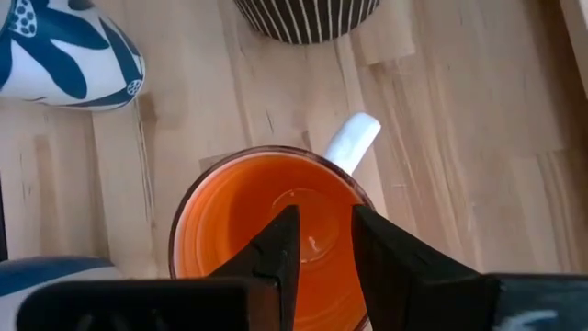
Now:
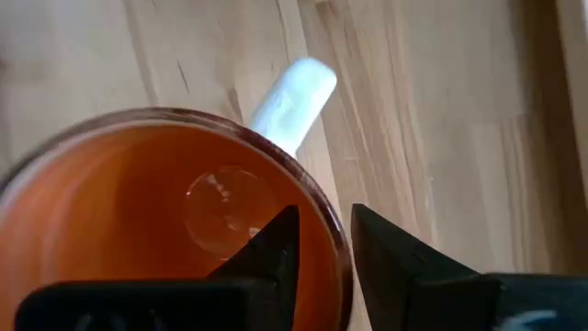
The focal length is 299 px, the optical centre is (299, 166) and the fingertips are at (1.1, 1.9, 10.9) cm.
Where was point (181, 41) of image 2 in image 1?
[269, 97]
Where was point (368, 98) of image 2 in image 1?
[413, 136]
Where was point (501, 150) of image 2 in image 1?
[540, 180]
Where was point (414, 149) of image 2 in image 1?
[456, 178]
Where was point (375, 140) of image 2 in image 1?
[420, 170]
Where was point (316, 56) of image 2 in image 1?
[370, 104]
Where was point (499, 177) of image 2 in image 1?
[540, 204]
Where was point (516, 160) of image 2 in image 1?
[557, 189]
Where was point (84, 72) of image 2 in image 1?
[204, 120]
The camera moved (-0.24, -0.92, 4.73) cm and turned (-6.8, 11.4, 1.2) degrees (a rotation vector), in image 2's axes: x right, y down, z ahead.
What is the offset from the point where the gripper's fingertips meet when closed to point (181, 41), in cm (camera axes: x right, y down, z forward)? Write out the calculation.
In image 1: (269, 97)
Lens distortion: small
Without the rotation = (269, 97) rotated by (6.8, -11.4, -1.2) degrees = (203, 56)
Disparity in x = 203 - 181 = 22 px
Pixels from centre = 203 - 299 = -96 px
Depth = (focal length * move right - pixels from centre * move ahead) / disparity = (299 * (-0.24) - (-96) * 4.73) / 22 = (-71.76 - (-454.08)) / 22 = 382.32 / 22 = 17.4 cm
Right of the camera = (x - centre x) * depth / focal length = (181 - 299) * 17.4 / 299 = -6.9 cm
Down from the camera = (y - centre y) * depth / focal length = (41 - 166) * 17.4 / 299 = -7.3 cm
Offset = (right, down, depth) - fingertips = (-6.9, -7.3, 17.4) - (1.1, 1.9, 10.9) = (-8.0, -9.2, 6.5) cm
If I closed now, would that point be between the fingertips? no
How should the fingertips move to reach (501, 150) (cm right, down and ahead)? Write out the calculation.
In image 1: (540, 180)
Lens distortion: small
Without the rotation = (540, 180) rotated by (6.8, -11.4, -1.2) degrees = (455, 141)
Disparity in x = 455 - 501 = -46 px
Pixels from centre = 455 - 299 = 156 px
Depth = (focal length * move right - pixels from centre * move ahead) / disparity = (299 * (-0.24) - 156 * 4.73) / (-46) = (-71.76 - 737.88) / (-46) = -809.64 / (-46) = 17.6 cm
Right of the camera = (x - centre x) * depth / focal length = (501 - 299) * 17.6 / 299 = 11.9 cm
Down from the camera = (y - centre y) * depth / focal length = (150 - 166) * 17.6 / 299 = -0.9 cm
Offset = (right, down, depth) - fingertips = (11.9, -0.9, 17.6) - (1.1, 1.9, 10.9) = (10.8, -2.8, 6.7) cm
If I closed now, would that point be between the fingertips? no
